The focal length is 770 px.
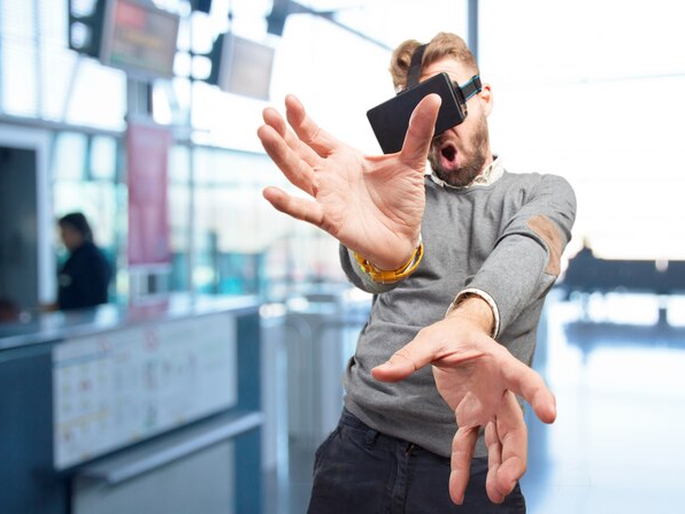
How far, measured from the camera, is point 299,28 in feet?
23.9

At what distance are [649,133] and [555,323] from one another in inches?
194

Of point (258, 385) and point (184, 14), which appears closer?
point (258, 385)

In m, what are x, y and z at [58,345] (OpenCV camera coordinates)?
(-0.94, 0.29, 2.57)

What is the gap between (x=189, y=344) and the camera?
3.30m

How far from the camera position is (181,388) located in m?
3.22

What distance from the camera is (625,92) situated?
4780mm

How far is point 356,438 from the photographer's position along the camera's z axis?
144 centimetres

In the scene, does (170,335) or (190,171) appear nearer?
(170,335)

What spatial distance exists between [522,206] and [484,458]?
45cm

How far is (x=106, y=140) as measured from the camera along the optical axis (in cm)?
484

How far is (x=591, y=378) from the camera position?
6602 mm

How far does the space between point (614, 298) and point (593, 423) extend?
5.31m

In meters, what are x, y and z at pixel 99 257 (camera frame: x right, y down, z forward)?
(-1.34, 0.00, 4.27)

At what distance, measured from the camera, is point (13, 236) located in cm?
485

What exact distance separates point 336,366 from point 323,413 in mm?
326

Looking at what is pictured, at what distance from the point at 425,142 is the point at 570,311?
30.2 ft

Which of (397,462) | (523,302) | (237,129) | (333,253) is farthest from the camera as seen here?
(333,253)

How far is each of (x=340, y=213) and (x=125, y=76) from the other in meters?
3.96

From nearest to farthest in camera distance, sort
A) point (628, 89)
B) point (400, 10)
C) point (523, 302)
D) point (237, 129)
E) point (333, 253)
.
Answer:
point (523, 302) < point (628, 89) < point (237, 129) < point (400, 10) < point (333, 253)

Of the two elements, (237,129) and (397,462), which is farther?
(237,129)

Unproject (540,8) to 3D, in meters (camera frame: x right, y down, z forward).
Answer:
(1.29, -1.62, 5.03)

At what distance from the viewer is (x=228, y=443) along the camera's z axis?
3.50 metres
